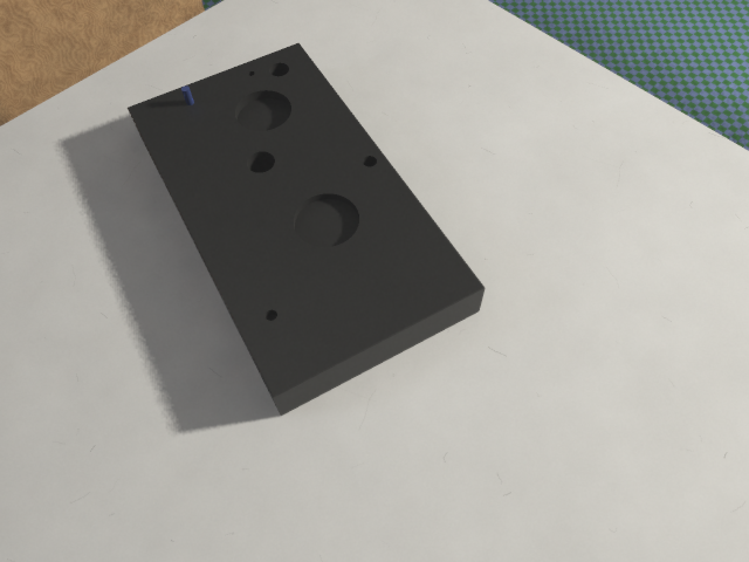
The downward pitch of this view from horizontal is 59 deg.
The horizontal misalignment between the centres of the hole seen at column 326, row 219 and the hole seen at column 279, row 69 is 0.12m.
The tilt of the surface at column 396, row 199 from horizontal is 0 deg.
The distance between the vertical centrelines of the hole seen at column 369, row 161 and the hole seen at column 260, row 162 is 0.06m.
